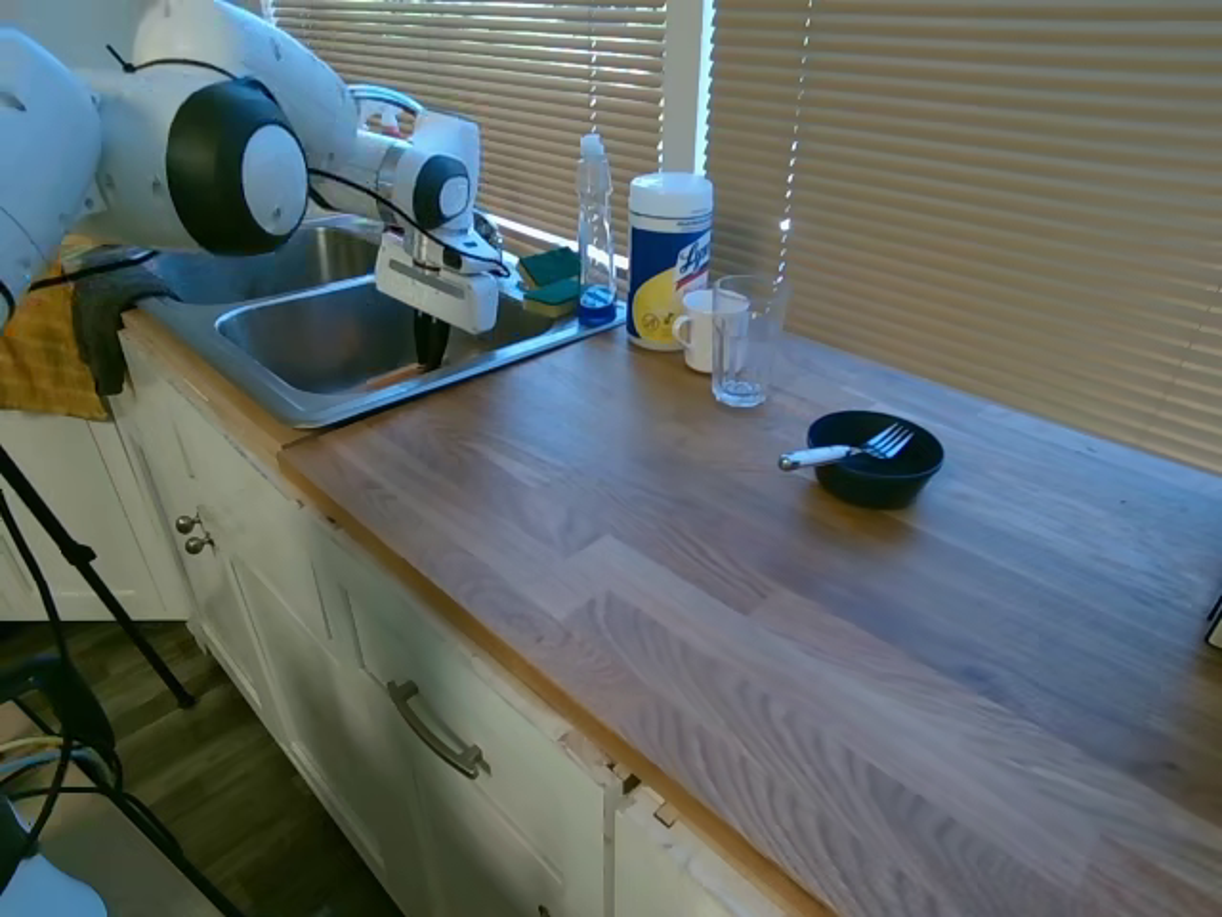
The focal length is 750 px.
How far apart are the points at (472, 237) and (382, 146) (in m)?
0.17
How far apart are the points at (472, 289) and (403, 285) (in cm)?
13.6
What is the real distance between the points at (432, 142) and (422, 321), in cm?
25.3
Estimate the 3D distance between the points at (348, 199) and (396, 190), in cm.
6.4
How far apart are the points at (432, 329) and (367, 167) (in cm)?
24.5
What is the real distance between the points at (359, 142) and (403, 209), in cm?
8.8
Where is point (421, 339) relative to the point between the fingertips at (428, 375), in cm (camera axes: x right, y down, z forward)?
-0.3, -4.7, -3.0
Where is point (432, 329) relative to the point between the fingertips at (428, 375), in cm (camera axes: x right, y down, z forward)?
1.7, -5.6, -4.9
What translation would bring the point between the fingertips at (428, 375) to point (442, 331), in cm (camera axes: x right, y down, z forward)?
3.0, -5.4, -4.7
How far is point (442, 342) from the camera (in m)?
1.03
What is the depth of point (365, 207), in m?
0.83
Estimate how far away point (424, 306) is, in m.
1.00
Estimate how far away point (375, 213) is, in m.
0.84
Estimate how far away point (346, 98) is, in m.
0.61
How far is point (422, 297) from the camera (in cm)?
99.3
